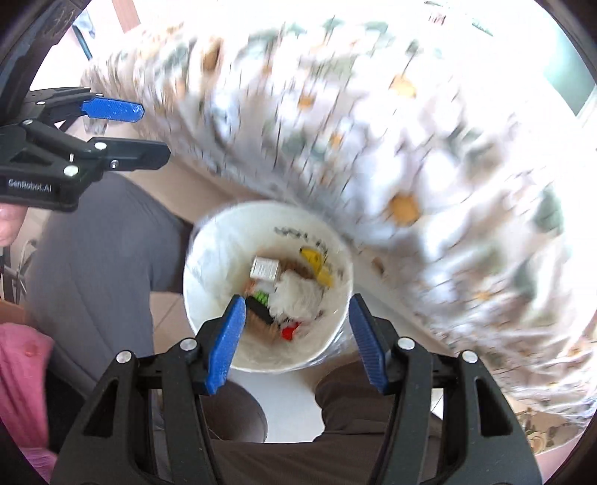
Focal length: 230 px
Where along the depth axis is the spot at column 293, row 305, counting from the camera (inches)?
18.9

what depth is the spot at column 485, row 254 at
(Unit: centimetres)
10.4

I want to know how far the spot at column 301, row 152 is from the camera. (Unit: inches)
5.9

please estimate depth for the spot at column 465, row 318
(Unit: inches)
6.4

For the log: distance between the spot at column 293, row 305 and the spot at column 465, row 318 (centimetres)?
36.4

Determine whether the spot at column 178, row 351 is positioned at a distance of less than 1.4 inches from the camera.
No.

